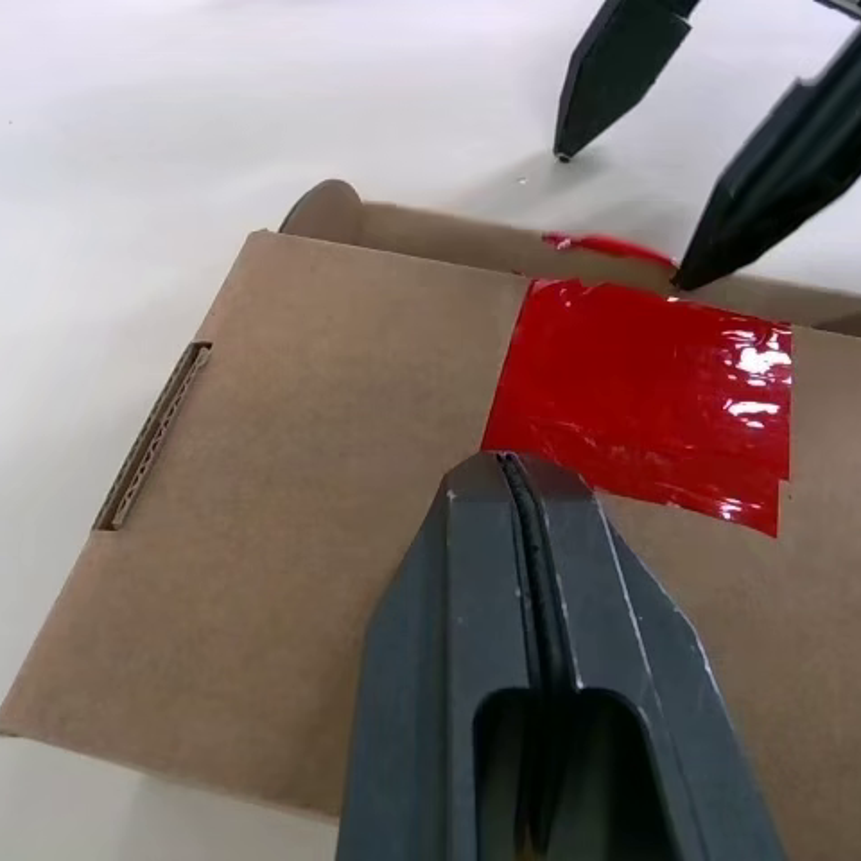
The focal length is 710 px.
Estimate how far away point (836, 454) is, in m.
0.11
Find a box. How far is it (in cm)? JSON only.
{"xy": [196, 650], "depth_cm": 9.4}
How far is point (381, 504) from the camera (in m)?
0.11
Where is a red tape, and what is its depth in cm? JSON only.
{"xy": [646, 393], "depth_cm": 11.8}
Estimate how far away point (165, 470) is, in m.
0.11
